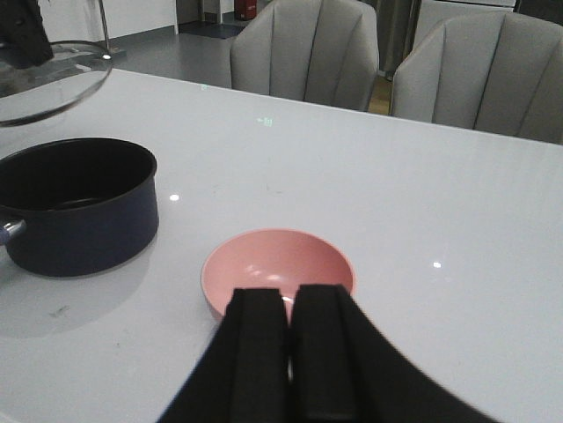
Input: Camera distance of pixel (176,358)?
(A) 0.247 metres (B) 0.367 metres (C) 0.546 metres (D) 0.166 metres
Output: B
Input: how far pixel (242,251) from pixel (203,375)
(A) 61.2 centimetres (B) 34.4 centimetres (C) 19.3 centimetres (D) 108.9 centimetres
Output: B
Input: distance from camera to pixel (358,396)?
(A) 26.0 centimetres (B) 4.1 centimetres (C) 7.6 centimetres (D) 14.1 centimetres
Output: C
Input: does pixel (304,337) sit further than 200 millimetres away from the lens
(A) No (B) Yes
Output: A
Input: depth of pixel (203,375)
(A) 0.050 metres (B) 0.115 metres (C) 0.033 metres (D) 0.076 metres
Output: D
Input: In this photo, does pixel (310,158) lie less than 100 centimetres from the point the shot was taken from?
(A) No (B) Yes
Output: B
